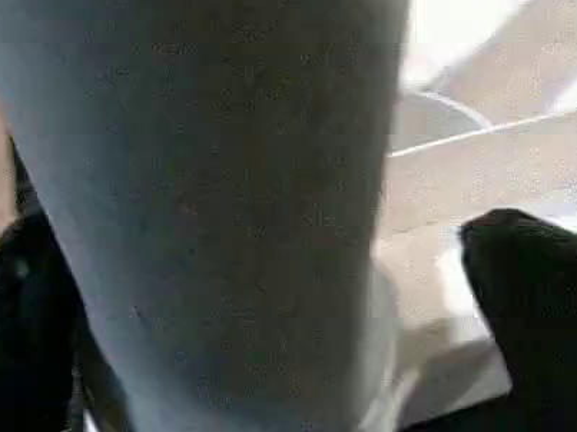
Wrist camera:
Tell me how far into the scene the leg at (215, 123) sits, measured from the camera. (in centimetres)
Around 5.6 cm.
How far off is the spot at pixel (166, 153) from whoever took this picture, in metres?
Around 0.058 m.
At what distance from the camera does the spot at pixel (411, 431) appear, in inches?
Around 5.6 in.
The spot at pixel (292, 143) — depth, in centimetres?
Around 6.1 cm.
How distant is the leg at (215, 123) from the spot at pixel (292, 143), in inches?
Around 0.4 in.
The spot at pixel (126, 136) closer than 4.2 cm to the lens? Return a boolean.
False
